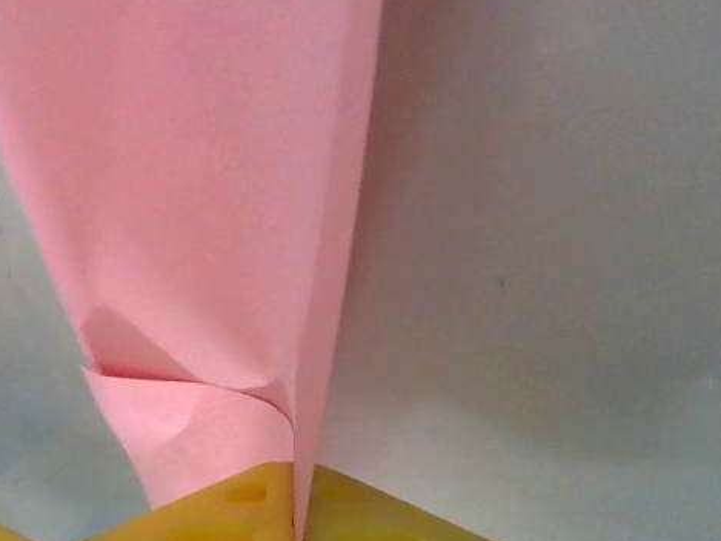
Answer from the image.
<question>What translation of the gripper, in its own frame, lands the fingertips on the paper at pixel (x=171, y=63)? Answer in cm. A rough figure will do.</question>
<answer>left by 2 centimeters, up by 6 centimeters and forward by 3 centimeters</answer>
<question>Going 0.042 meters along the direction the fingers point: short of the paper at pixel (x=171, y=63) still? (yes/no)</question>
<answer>no</answer>
